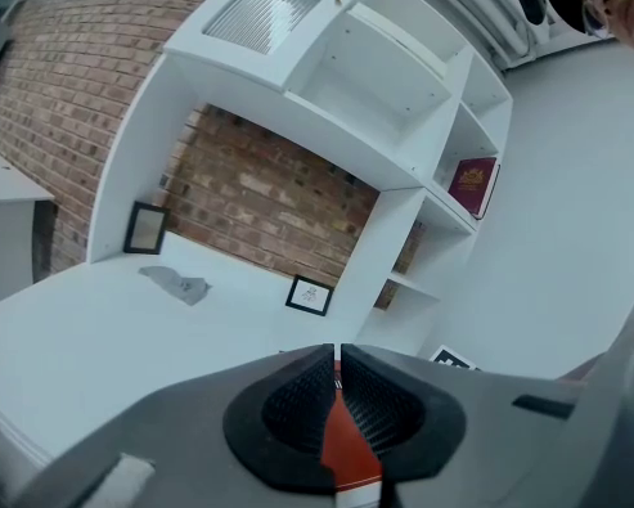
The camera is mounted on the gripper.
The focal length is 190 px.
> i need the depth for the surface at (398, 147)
I'd say 61.0 centimetres.
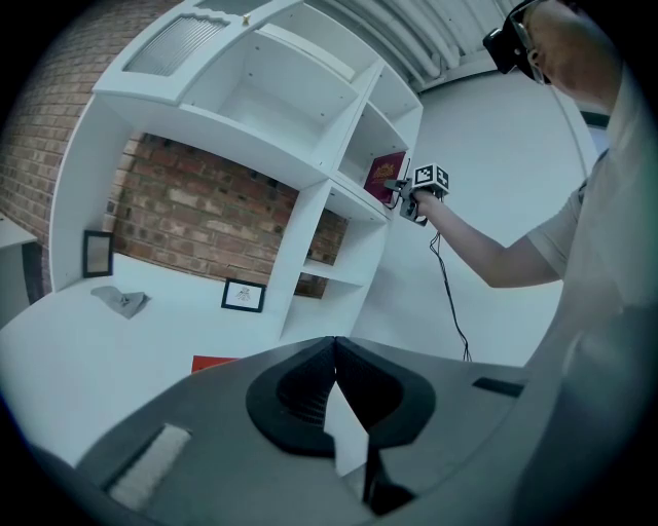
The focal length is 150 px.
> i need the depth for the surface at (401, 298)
I'd say 79.7 centimetres.
